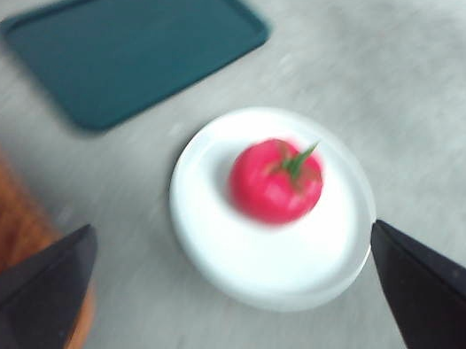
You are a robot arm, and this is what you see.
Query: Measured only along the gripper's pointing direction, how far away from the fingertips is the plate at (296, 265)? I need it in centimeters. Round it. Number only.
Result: 18
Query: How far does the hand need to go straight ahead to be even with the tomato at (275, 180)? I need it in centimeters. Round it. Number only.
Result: 19
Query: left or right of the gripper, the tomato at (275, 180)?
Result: right
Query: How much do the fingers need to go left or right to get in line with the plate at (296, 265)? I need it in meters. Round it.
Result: right 0.05
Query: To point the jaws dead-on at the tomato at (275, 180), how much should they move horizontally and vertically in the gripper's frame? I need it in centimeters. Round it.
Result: right 3; down 8
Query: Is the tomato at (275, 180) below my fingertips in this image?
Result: no
